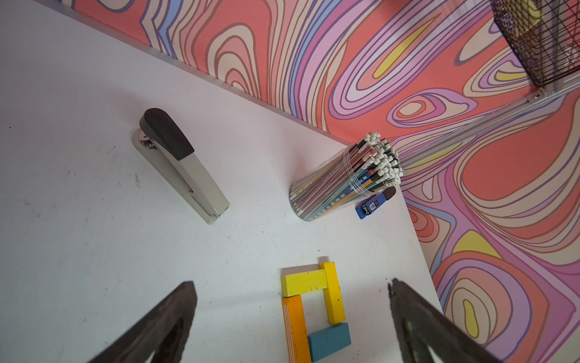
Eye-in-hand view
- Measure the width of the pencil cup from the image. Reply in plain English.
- The true width of the pencil cup is 0.075 metres.
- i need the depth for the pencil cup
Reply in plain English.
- Seen from the camera, the pencil cup lies at a depth of 0.325 metres.
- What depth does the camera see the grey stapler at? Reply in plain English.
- The distance between the lens and the grey stapler is 0.236 metres.
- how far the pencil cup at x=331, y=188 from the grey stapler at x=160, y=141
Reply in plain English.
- The pencil cup at x=331, y=188 and the grey stapler at x=160, y=141 sit about 0.240 metres from each other.
